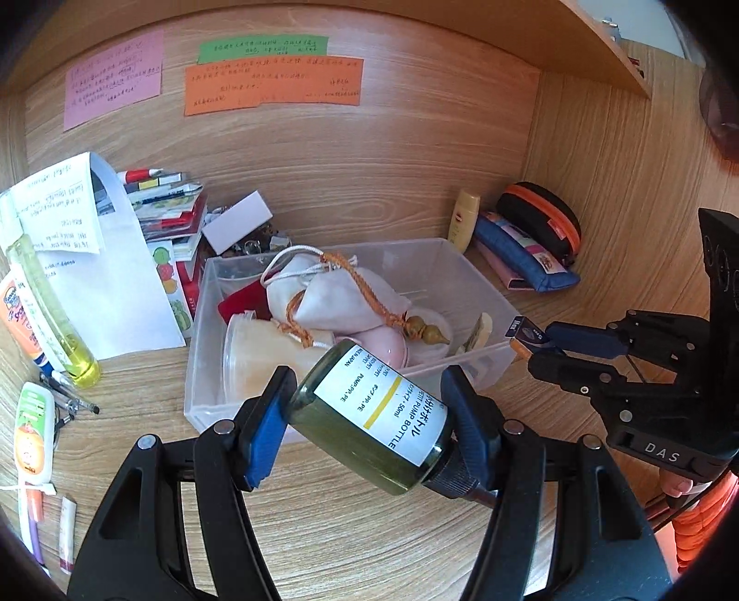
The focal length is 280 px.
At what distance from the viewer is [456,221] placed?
0.412 metres

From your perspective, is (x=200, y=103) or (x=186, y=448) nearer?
(x=186, y=448)

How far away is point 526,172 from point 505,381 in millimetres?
378

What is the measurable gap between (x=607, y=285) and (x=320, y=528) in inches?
18.30

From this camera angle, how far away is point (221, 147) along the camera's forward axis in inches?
10.22

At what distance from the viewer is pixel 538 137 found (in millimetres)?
367

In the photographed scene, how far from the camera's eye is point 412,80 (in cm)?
28.4

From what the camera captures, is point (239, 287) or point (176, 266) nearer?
point (176, 266)

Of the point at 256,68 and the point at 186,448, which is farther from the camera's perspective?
the point at 256,68

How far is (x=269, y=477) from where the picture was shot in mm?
167

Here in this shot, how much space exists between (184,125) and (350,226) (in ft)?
0.864

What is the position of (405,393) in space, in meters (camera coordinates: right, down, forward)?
(0.012, 0.031, 0.090)

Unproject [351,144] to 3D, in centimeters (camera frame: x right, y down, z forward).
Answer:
(-2.4, -19.4, 31.8)

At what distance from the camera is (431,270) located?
13.11 inches

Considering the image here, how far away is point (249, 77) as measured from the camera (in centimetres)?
21.9

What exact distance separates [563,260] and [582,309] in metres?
0.091

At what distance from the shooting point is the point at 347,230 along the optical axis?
1.290ft

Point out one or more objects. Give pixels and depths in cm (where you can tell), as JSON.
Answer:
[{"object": "clear bin", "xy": [490, 296]}, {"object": "white drawstring pouch", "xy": [337, 296], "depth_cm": 15.6}, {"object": "orange-capped tube", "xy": [30, 439]}, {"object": "pink round case", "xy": [393, 347], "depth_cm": 20.4}, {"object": "cream jar", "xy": [263, 356], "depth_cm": 14.8}, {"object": "green bottle", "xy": [374, 416], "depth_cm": 8.3}]
